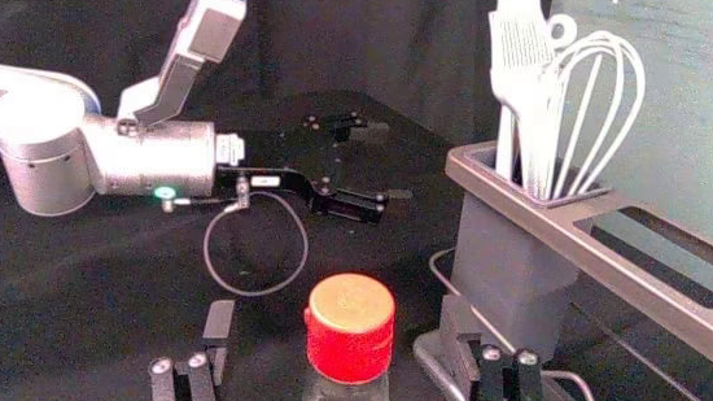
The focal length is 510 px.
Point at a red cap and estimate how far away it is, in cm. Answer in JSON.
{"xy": [350, 332], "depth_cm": 15.9}
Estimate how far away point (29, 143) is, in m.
0.328
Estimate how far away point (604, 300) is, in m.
0.422
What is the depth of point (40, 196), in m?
0.357
